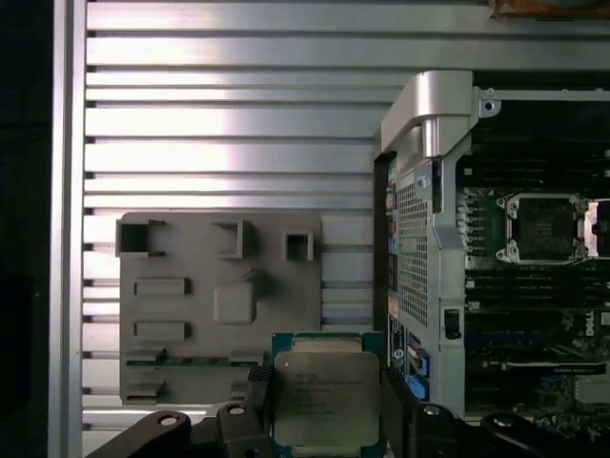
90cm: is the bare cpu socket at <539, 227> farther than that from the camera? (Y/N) N.
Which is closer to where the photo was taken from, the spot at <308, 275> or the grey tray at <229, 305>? grey tray at <229, 305>
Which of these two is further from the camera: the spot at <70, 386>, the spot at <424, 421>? spot at <70, 386>
